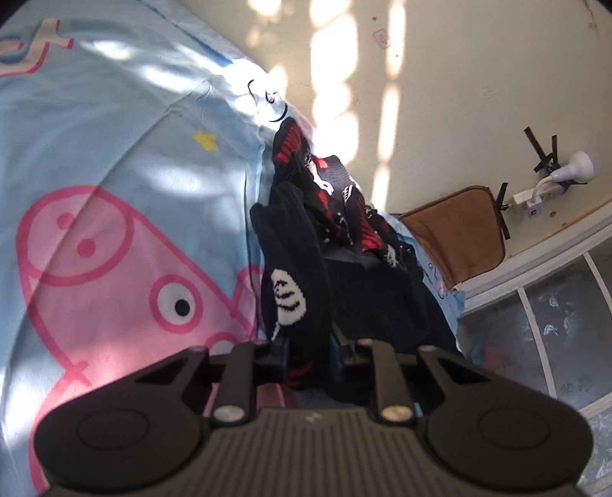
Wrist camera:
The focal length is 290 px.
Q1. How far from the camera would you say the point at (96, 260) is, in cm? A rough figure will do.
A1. 11 cm.

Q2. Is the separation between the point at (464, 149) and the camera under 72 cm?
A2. Yes.

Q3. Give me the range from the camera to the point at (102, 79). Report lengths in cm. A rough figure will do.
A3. 14 cm.

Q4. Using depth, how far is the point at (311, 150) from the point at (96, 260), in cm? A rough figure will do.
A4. 33 cm.

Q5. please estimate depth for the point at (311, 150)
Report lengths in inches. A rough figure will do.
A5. 15 in.

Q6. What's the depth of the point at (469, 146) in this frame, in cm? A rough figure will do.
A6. 48 cm.

